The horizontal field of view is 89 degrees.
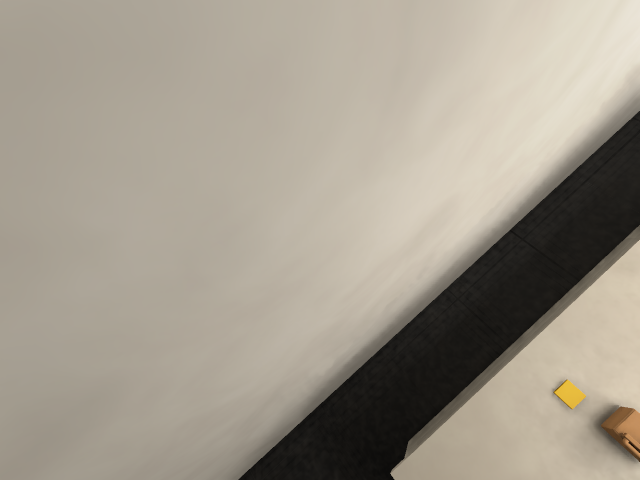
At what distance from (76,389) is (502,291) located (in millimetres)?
2266

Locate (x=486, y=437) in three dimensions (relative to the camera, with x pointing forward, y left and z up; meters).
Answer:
(1.173, -0.604, -0.716)

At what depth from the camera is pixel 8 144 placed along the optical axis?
0.784 ft

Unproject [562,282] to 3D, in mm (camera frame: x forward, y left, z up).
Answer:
(2042, -1530, -268)

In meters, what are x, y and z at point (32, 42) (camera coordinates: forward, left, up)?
(0.212, 0.188, 0.129)

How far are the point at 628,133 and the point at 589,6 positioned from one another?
2245 millimetres

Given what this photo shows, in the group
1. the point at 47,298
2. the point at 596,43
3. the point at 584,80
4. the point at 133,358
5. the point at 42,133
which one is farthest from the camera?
the point at 584,80

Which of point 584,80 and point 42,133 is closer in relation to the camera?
point 42,133

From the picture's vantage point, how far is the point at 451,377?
202.5 cm

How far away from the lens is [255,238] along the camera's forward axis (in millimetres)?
503

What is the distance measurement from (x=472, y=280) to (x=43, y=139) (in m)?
2.342

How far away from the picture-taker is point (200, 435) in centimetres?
100.2

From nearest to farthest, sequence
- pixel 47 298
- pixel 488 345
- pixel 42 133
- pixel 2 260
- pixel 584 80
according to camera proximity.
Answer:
pixel 42 133 → pixel 2 260 → pixel 47 298 → pixel 584 80 → pixel 488 345

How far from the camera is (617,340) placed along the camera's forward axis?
116.8 centimetres

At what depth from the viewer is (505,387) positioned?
1.212 meters

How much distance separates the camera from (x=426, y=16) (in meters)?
0.414

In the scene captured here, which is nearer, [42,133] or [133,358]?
[42,133]

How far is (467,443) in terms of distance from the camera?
1.183 m

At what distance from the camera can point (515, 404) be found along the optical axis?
118.4cm

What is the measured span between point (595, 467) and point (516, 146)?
108.2 cm

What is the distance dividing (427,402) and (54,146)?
2243 millimetres

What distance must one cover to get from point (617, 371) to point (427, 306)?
1.127m

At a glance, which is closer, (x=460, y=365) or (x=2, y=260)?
(x=2, y=260)
